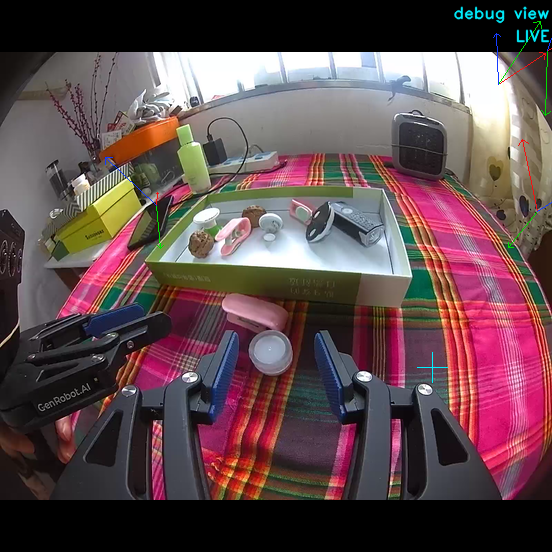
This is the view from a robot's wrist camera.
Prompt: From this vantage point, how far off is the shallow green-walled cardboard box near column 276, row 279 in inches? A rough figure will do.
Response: 6

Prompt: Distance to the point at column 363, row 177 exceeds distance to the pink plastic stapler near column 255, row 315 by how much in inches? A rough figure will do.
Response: 7

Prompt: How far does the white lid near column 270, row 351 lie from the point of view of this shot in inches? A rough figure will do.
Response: 5

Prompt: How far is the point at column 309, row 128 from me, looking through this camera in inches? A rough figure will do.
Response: 19

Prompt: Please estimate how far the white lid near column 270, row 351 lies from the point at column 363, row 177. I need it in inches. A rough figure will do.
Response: 14

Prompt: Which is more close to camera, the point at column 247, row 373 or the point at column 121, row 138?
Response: point at column 247, row 373

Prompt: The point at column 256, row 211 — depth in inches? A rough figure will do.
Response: 9

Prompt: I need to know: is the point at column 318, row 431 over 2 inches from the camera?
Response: yes

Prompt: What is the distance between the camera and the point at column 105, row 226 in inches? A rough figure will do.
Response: 14

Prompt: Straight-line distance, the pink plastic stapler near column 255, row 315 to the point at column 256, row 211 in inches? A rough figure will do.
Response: 6

